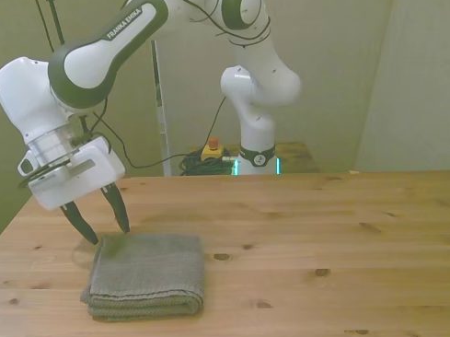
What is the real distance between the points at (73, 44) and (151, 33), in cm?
14.5
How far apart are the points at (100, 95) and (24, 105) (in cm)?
13.4
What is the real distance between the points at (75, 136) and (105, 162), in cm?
8.4
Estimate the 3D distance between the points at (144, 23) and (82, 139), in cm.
22.6
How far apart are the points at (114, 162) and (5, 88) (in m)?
0.209
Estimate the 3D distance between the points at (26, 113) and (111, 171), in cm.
16.8
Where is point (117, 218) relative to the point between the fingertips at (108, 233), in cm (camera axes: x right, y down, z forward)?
2.7, -3.1, -3.7
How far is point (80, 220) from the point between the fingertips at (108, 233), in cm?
6.0
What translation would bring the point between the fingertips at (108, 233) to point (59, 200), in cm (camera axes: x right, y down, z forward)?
-8.7, -6.5, -2.3
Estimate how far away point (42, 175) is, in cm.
67.4
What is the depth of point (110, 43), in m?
0.587
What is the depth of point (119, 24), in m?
0.596
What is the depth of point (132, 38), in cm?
60.9
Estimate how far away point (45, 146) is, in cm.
62.3
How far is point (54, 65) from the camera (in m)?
0.555
